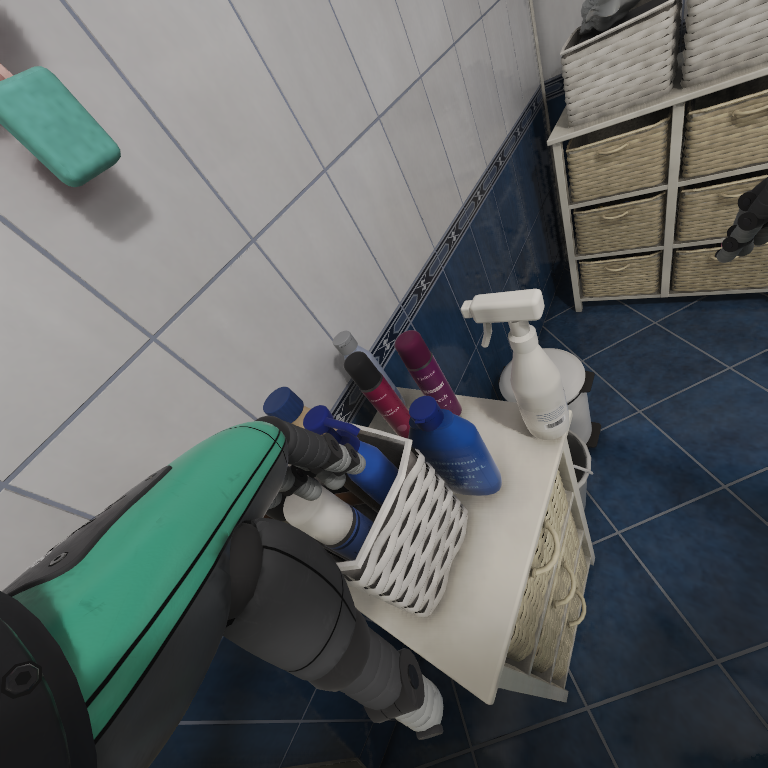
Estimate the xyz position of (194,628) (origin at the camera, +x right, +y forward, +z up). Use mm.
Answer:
(-36, 66, -47)

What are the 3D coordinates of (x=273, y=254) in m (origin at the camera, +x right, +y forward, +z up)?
(-0.172, 0.536, 0.201)

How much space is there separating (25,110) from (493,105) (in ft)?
3.777

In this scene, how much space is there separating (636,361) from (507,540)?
1180 mm

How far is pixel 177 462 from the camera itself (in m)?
0.104

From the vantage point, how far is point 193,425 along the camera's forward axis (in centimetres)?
47.1

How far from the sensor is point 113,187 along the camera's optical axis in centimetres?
38.2

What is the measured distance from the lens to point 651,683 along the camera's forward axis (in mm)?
782

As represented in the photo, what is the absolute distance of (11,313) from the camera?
33.3 centimetres

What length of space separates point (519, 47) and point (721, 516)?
1531mm

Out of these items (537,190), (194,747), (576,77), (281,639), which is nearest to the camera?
(281,639)

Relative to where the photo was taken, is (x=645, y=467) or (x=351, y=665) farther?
(x=645, y=467)

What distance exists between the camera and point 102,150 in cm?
31.6

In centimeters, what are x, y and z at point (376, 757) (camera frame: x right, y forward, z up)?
(-1.9, 89.2, -96.7)

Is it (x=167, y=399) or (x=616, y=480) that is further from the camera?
(x=616, y=480)

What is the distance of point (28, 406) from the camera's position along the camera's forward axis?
348 millimetres

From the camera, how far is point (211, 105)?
449mm

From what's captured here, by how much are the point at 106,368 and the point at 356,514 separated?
32.8 centimetres

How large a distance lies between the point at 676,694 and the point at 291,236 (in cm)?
122.8

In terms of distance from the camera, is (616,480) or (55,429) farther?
(616,480)

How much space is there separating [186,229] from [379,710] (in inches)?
20.20

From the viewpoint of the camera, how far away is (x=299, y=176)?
0.557 metres

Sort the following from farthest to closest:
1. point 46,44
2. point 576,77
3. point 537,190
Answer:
point 537,190
point 576,77
point 46,44
